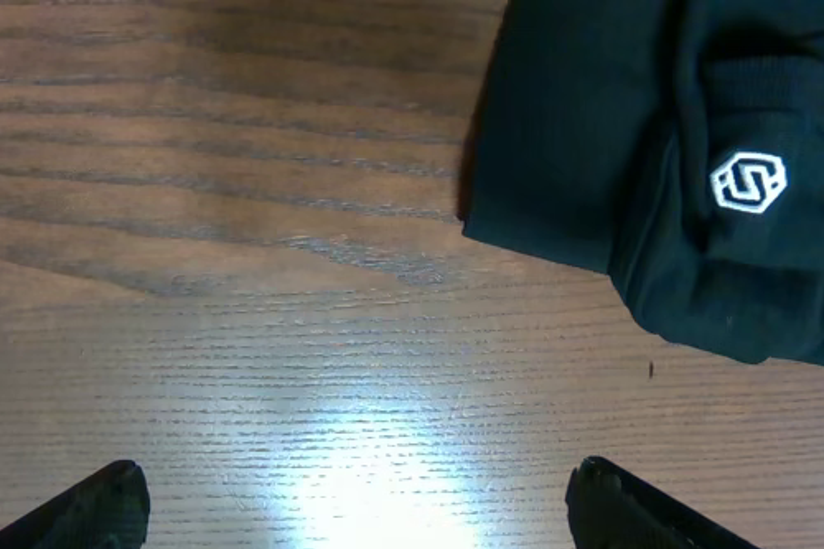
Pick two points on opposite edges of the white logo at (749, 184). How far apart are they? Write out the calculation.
Physical size ≈ 1.6 cm
Opposite edges: (749, 152), (749, 211)
Size in the image = 211 - 152 = 59 px
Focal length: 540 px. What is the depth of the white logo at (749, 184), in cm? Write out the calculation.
Distance from the camera = focal length · physical size / size in the image = 540 · 1.6 / 59 = 14.6 cm
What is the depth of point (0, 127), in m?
0.170
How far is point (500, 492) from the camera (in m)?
0.205
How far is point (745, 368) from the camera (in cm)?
20.1
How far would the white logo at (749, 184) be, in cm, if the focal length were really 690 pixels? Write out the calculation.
Distance from the camera = focal length · physical size / size in the image = 690 · 1.6 / 59 = 18.7 cm
